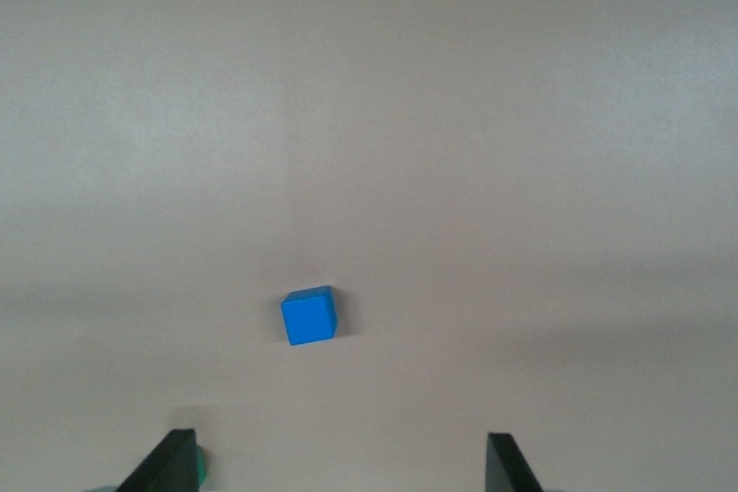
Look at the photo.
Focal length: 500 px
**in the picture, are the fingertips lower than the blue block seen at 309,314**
Yes

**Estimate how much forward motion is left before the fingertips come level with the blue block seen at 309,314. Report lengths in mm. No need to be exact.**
~362 millimetres

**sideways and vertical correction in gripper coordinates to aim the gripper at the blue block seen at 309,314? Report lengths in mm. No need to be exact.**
Left by 60 millimetres, down by 34 millimetres

